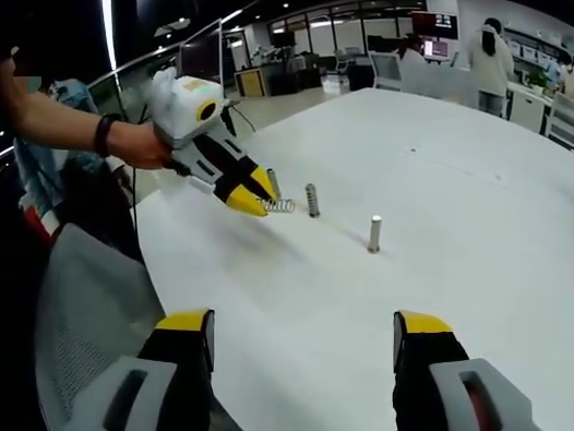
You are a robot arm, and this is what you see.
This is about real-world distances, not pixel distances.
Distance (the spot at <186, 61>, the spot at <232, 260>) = 0.732 m
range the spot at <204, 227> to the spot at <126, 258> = 0.165 m
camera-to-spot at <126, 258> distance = 0.339 m
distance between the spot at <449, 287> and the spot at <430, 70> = 1.242 m
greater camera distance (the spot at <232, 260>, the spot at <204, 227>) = the spot at <204, 227>
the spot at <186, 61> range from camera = 0.628 m
